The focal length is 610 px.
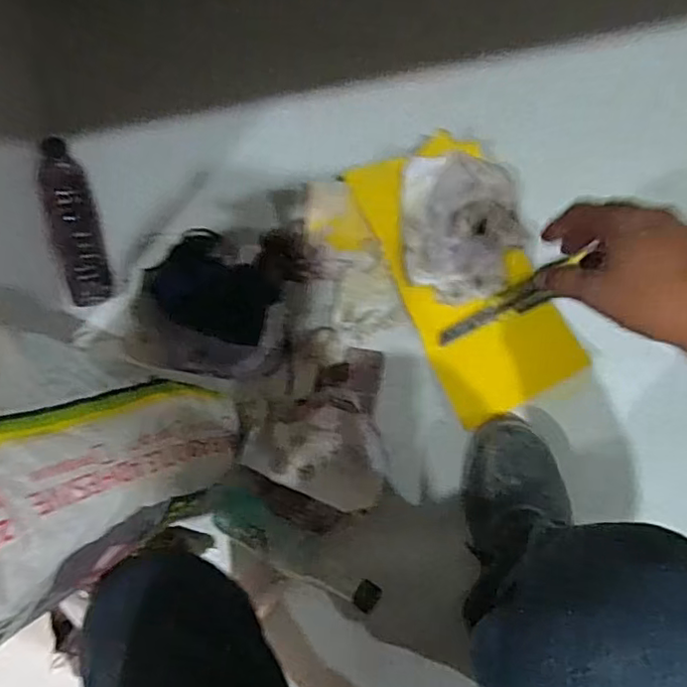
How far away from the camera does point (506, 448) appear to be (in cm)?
65.5

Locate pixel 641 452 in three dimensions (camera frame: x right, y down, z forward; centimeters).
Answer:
(33.6, 12.4, 69.7)

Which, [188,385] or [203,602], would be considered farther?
[188,385]

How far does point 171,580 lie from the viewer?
486mm

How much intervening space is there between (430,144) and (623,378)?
346 mm

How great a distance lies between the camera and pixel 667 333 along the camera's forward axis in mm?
369

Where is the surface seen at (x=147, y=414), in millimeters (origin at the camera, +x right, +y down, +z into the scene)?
(-194, 70, 589)

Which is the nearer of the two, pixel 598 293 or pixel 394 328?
pixel 598 293

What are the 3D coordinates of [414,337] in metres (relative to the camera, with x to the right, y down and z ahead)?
(0.083, -0.007, 0.723)

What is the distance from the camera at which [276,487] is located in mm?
667

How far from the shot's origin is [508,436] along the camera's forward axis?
25.98 inches

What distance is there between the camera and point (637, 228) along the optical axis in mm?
395

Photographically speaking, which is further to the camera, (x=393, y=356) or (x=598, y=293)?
(x=393, y=356)

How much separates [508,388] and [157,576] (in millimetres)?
432

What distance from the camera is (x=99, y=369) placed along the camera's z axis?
61.0 centimetres

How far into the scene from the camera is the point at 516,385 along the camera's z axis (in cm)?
70.4

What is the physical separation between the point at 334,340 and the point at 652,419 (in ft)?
1.21

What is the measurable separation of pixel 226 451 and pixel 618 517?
0.44 meters

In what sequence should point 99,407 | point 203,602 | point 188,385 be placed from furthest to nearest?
point 188,385 → point 99,407 → point 203,602

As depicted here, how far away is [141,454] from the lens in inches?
21.01

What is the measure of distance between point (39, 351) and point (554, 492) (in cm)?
54.9

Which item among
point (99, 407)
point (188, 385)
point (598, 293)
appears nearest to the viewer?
point (598, 293)

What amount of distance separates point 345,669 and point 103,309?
1.762 ft
